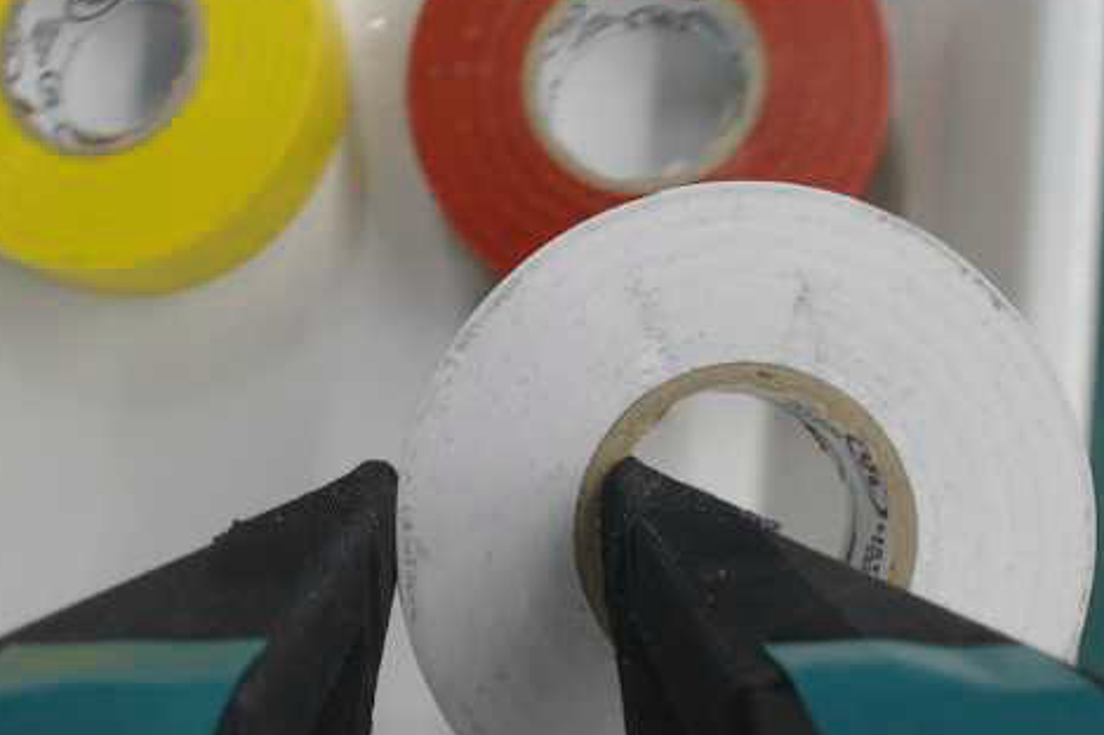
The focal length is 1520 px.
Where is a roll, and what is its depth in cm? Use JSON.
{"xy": [733, 290], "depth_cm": 15.4}
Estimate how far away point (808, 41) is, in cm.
23.2
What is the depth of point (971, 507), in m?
0.154
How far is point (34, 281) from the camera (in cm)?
27.1
